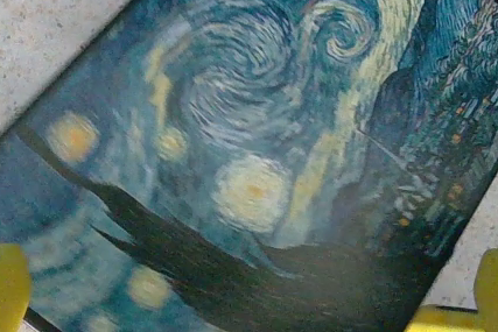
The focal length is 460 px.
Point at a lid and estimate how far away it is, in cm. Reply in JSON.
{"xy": [255, 119], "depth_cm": 18.9}
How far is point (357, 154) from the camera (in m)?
0.197
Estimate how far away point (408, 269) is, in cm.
19.4
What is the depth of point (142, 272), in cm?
17.0
